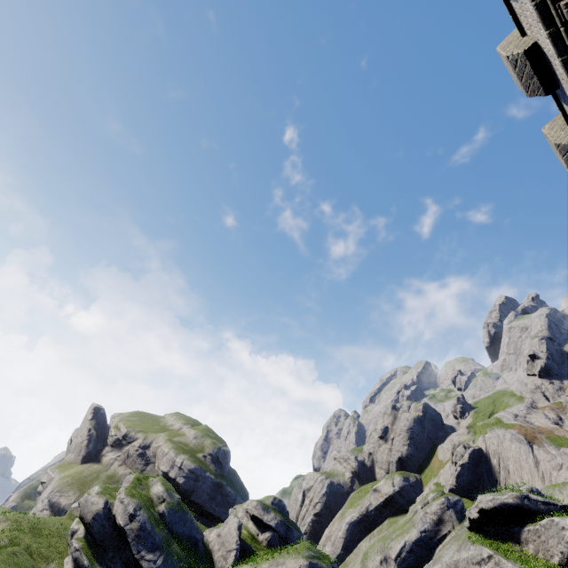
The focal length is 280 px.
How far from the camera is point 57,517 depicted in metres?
39.2

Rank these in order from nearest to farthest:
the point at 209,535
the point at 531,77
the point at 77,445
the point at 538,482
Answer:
the point at 531,77 < the point at 209,535 < the point at 538,482 < the point at 77,445

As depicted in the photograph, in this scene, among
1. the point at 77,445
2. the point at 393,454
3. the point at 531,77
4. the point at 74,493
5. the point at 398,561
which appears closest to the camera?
the point at 531,77

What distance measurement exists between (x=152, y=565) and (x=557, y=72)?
41.0 meters

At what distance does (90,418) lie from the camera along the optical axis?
208 feet

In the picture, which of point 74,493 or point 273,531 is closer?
point 273,531

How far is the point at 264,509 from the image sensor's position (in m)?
37.5

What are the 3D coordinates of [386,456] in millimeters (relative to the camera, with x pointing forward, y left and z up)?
(70312, -25378, -42737)

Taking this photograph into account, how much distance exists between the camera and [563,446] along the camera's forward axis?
1927 inches

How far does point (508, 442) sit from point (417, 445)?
73.3 ft

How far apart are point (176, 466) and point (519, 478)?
5957 cm

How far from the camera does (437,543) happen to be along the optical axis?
3941 centimetres

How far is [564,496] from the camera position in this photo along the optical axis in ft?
122

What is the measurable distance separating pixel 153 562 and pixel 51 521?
21.7 m

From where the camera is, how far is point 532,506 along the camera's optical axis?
30094 millimetres

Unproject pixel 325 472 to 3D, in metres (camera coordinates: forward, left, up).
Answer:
(69.31, -10.07, -46.03)

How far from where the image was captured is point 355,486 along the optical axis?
6744 centimetres

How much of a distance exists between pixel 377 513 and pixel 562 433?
37.7 m

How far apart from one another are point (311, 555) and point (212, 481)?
3138cm

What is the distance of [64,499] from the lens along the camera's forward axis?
47.1 metres

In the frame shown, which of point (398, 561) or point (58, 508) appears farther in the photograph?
point (58, 508)

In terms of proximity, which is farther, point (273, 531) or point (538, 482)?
point (538, 482)

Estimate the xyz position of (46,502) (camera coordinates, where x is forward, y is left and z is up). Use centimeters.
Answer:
(4578, 3827, -3527)
